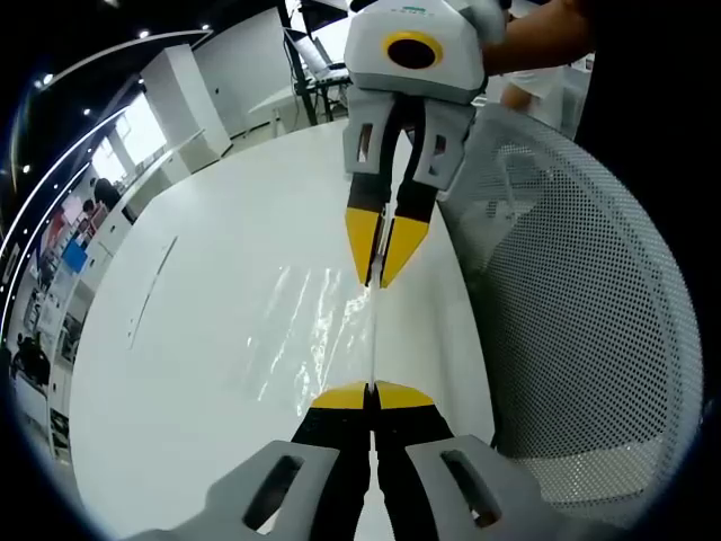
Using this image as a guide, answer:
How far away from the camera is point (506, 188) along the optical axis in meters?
0.213

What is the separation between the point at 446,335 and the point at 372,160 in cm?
17.2

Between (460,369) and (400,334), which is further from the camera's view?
(400,334)

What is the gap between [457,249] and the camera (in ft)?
0.963

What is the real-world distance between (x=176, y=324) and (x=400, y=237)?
0.379 metres

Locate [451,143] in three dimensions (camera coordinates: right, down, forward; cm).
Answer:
(5.0, -7.6, 12.2)

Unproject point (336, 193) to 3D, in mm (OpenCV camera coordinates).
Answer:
(-53, -134, 394)

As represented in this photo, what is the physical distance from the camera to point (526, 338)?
0.178 meters

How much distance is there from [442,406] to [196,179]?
3.313 feet

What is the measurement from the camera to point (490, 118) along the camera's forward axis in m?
0.216

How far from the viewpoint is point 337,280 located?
0.930 ft

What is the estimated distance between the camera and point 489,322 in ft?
0.745

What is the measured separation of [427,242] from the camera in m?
0.291

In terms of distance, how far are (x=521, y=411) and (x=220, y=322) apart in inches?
14.49

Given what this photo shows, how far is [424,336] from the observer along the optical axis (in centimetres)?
22.2

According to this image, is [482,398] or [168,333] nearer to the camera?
[482,398]

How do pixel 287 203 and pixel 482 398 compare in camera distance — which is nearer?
pixel 482 398
